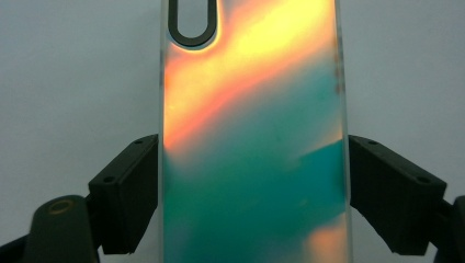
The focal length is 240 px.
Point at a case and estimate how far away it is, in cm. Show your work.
Location: (252, 137)
Endpoints: (161, 131), (346, 131)
Apparent span = 346 - 161 = 185 px
Actual span ≈ 6.3 cm
Depth = focal length × actual span / apparent span = 240 × 6.3 / 185 = 8.2 cm
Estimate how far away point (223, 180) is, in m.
0.08
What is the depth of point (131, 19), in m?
0.14
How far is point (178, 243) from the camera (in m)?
0.08
